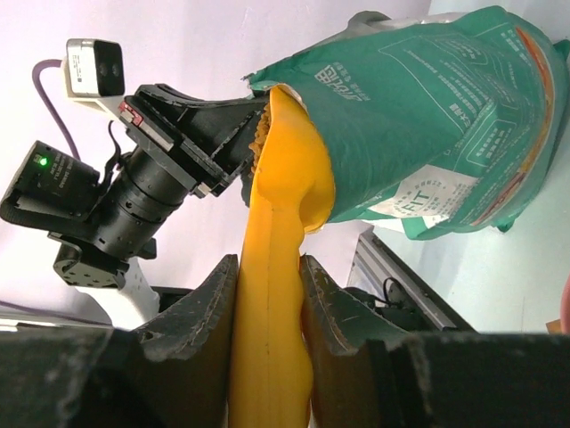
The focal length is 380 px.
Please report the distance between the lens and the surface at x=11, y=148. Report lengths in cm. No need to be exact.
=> I'd say 69 cm.
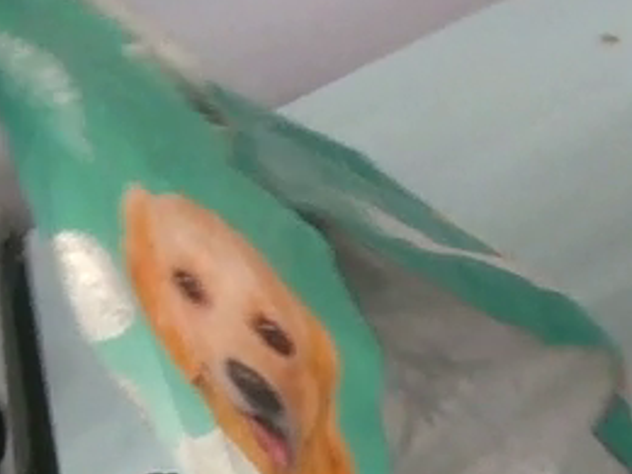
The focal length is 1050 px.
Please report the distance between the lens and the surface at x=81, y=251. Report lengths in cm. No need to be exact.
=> I'd say 38 cm.
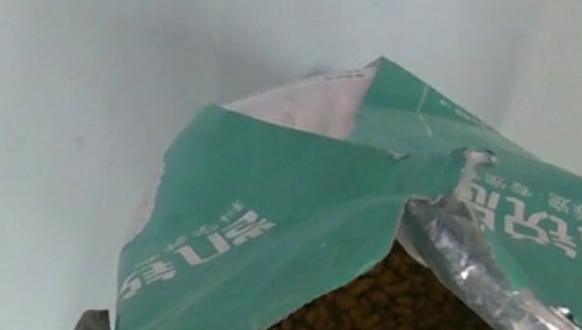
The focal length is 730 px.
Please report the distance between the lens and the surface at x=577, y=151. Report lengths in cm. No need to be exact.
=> I'd say 51 cm.
